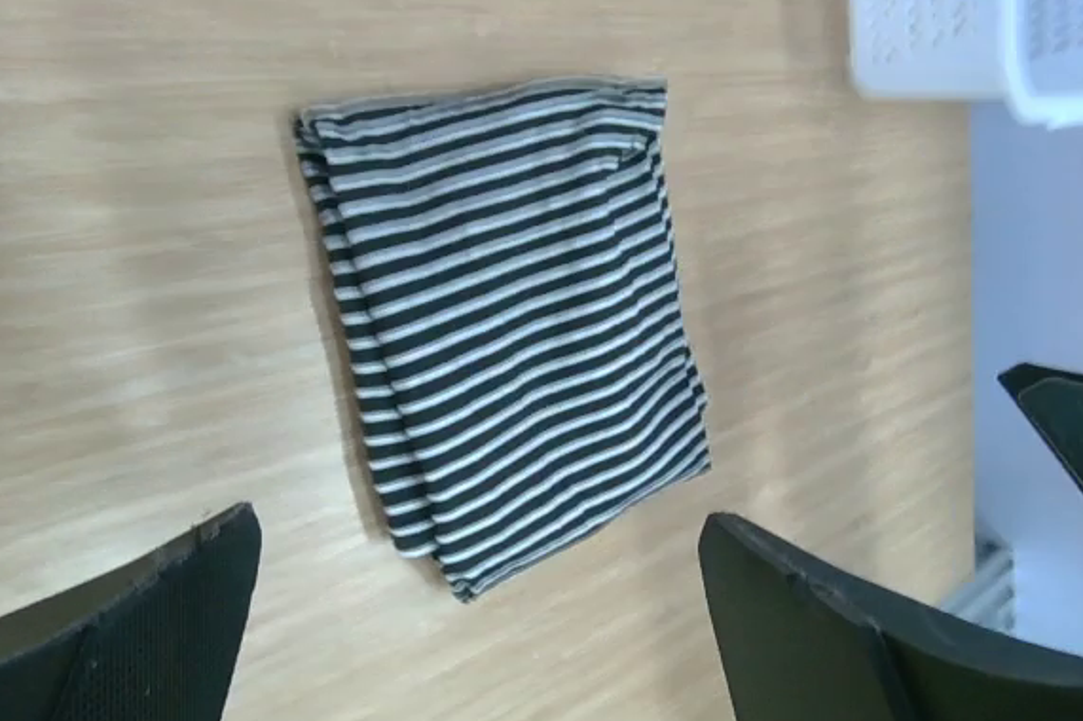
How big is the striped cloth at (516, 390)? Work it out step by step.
Physical size ≈ 19.5 cm
Edge pixels: (478, 95), (538, 558)
Size in the image = sqrt((538 - 478)^2 + (558 - 95)^2) = 467 px
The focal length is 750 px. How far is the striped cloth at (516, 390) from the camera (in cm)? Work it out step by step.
Distance = focal length * physical size / size in the image = 750 * 19.5 / 467 = 31.3 cm
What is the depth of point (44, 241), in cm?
23.3
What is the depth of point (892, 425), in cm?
53.6
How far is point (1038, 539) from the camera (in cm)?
66.7
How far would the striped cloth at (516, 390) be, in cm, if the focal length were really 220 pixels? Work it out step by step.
Distance = focal length * physical size / size in the image = 220 * 19.5 / 467 = 9.2 cm
